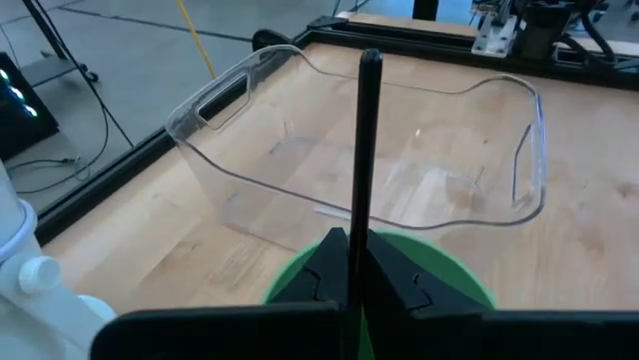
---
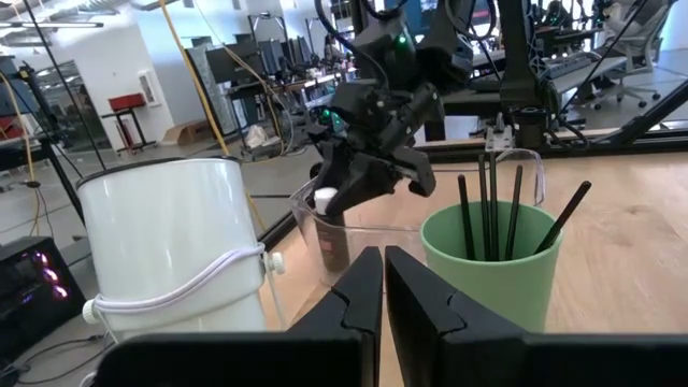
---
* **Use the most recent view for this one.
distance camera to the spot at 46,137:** 2.08 m
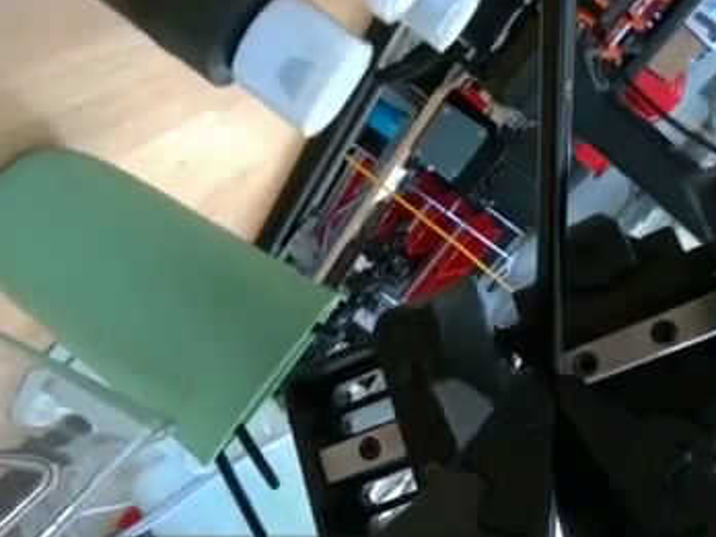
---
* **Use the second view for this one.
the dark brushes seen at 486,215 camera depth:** 0.25 m
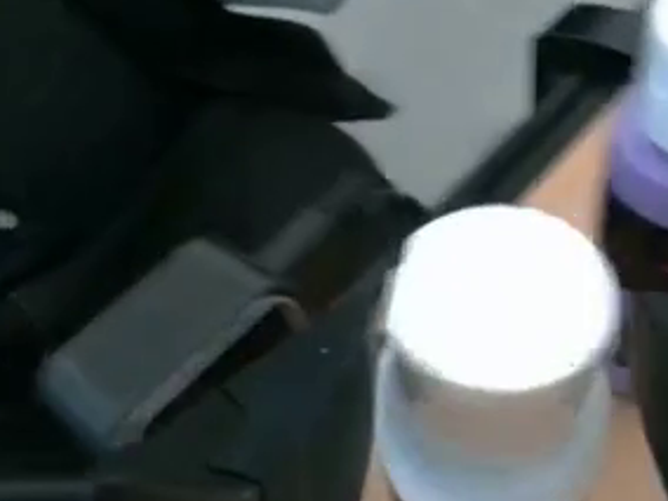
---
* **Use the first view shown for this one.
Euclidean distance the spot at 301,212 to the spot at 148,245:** 0.14 m
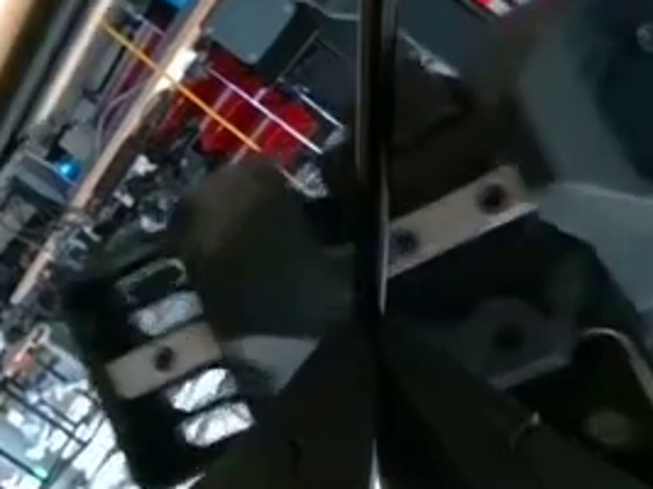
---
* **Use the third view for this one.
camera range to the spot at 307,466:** 0.18 m
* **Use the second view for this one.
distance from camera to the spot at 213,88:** 4.56 m
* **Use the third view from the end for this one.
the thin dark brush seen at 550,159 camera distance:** 0.10 m
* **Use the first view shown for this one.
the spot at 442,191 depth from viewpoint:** 0.32 m
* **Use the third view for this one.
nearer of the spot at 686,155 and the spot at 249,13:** the spot at 249,13
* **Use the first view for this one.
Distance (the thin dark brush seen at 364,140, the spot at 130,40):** 3.77 m
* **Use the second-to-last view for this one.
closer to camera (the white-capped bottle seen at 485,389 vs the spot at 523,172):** the white-capped bottle seen at 485,389
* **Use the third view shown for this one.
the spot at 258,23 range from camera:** 0.15 m
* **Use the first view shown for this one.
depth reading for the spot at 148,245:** 0.29 m
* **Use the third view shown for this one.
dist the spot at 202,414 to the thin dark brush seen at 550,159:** 0.18 m
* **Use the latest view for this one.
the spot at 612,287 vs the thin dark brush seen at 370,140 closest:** the thin dark brush seen at 370,140
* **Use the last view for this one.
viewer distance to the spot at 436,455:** 0.07 m
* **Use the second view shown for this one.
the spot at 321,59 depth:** 4.82 m
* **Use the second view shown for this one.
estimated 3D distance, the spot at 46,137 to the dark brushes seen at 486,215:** 2.67 m
